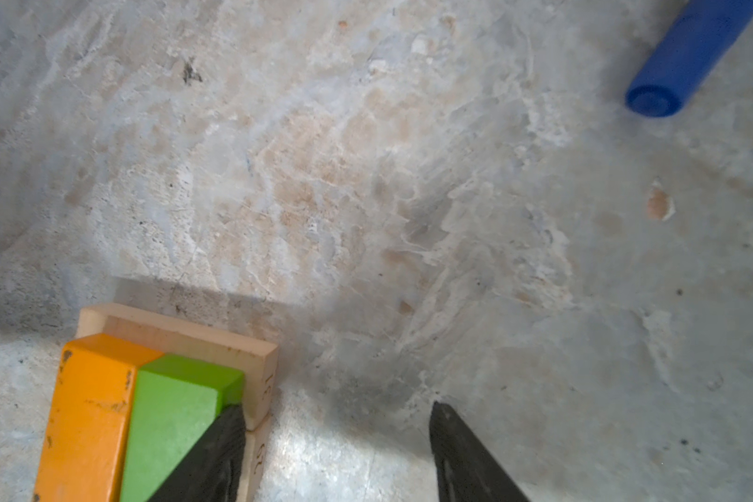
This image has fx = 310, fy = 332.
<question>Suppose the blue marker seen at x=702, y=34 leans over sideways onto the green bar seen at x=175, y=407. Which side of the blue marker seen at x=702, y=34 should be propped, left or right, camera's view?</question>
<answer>left</answer>
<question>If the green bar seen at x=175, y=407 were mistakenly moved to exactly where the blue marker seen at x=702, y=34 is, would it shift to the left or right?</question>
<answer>right</answer>
